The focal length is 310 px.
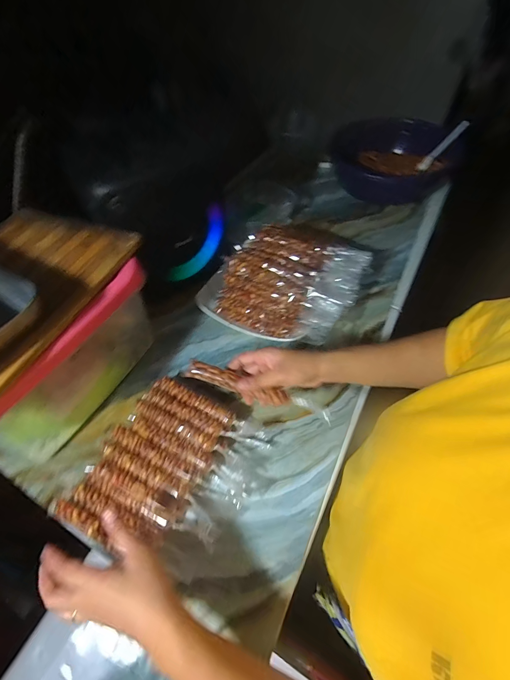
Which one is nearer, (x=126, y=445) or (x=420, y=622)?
(x=420, y=622)

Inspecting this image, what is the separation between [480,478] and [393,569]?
99 mm

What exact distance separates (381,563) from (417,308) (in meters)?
1.27

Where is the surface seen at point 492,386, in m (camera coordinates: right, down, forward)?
(0.181, 0.035, 0.234)

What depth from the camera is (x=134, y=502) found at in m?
0.42

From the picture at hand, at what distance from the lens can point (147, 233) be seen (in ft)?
2.03

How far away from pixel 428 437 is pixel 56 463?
51.8 centimetres

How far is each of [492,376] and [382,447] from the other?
129 millimetres

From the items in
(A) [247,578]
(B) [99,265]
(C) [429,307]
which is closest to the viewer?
(A) [247,578]

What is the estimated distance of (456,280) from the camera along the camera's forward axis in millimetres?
1185

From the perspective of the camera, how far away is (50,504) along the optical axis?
443mm

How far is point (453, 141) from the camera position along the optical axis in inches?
32.18

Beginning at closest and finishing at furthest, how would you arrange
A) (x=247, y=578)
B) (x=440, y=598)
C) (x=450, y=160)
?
(x=440, y=598)
(x=247, y=578)
(x=450, y=160)

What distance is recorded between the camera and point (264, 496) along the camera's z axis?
0.44 metres

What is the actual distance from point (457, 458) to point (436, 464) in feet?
0.06

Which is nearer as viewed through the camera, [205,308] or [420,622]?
[420,622]

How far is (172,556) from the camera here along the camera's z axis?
0.39m

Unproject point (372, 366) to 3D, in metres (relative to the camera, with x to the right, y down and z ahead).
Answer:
(0.155, 0.035, 0.407)

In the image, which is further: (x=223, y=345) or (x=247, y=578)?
(x=223, y=345)

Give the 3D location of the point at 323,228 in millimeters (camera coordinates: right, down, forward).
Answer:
(181, -293, 806)

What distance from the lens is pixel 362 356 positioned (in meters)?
0.41

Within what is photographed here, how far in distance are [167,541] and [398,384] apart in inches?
14.50

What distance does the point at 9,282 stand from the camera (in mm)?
378
